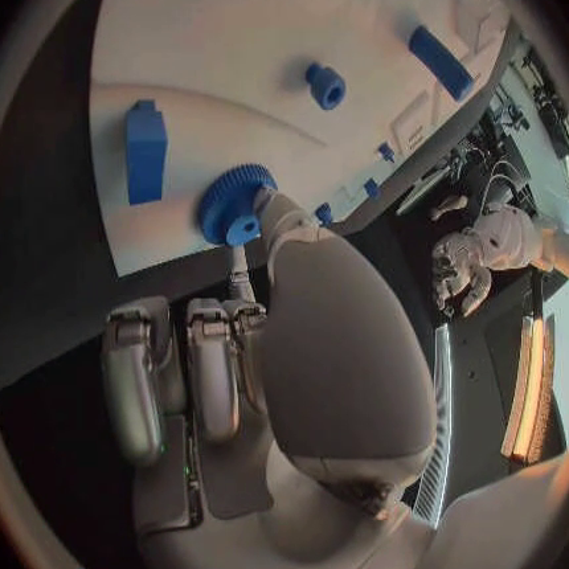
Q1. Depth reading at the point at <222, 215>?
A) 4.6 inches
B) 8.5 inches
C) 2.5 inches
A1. A

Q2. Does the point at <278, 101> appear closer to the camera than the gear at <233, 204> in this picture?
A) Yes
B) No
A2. A

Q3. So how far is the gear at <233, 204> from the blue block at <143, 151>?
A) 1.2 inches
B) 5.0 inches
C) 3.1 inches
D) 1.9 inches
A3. C

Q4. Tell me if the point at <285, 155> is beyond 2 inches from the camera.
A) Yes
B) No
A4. A

